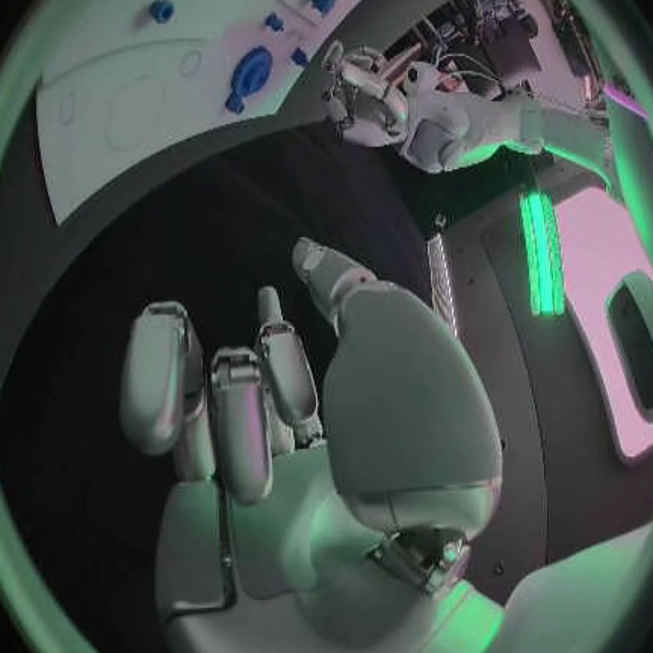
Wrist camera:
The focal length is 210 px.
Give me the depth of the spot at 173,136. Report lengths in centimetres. 15 cm.
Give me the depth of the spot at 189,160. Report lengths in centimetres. 23 cm.
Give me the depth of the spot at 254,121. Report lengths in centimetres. 30 cm.
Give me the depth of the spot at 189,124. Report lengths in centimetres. 16 cm.
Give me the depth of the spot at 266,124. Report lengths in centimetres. 35 cm.
